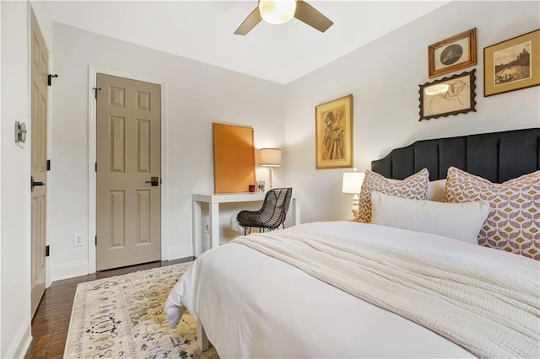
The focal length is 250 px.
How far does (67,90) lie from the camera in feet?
8.52

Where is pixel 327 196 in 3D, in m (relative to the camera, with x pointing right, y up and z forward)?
(0.80, -0.24, 3.50)

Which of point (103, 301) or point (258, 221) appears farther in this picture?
point (258, 221)

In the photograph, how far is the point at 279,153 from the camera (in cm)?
388

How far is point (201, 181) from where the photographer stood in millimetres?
3418

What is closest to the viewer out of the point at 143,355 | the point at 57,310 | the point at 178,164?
the point at 143,355

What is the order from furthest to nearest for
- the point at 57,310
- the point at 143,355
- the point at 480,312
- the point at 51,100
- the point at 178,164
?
the point at 178,164
the point at 51,100
the point at 57,310
the point at 143,355
the point at 480,312

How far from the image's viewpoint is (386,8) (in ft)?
7.97

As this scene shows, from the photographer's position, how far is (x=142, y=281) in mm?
2422

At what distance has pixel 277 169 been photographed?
4258 millimetres

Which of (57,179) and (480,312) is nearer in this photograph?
(480,312)

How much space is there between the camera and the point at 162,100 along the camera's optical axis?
10.3ft

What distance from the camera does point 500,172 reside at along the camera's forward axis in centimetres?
188

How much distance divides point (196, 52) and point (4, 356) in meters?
3.19

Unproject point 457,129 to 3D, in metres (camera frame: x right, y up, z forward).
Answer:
(1.67, 0.45, 2.26)

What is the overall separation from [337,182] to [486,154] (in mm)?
1635

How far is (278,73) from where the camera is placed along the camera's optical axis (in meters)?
3.90

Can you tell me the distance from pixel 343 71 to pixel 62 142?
3296 millimetres

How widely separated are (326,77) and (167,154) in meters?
2.37

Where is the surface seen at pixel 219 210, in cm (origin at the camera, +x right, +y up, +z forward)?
(-71, -44, 361)

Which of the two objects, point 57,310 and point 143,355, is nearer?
point 143,355

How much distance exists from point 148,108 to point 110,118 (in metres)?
0.42

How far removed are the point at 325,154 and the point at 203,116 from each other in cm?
175
